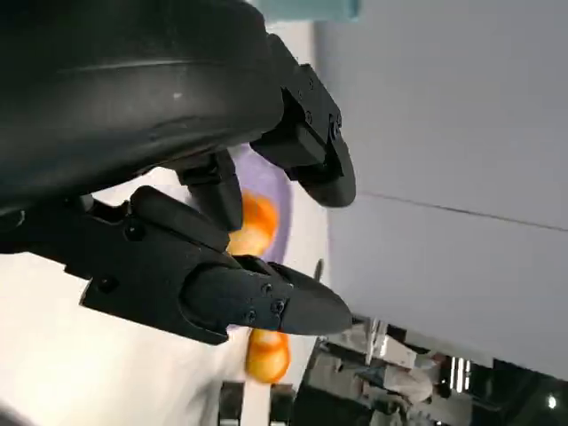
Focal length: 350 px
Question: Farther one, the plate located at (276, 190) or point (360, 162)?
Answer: point (360, 162)

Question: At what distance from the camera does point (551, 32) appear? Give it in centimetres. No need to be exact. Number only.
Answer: 39

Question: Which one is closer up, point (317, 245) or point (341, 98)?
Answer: point (341, 98)

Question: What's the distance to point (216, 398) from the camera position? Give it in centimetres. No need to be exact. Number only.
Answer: 40

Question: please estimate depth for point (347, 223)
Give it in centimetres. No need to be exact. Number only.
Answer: 68

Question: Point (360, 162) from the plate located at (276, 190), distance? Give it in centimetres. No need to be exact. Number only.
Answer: 23

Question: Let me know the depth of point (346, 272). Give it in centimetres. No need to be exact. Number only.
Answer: 76

